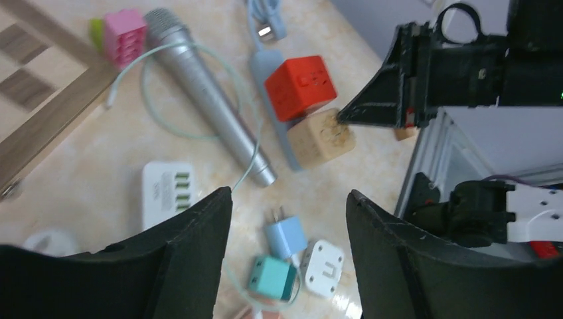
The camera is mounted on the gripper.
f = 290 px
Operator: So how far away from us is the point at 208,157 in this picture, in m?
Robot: roughly 0.342m
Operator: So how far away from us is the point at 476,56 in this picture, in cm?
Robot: roughly 24.7cm
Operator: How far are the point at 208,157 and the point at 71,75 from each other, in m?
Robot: roughly 0.153m
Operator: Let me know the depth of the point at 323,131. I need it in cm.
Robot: roughly 33.3cm
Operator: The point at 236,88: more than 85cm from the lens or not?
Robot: no
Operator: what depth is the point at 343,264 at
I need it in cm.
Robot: roughly 40.8cm
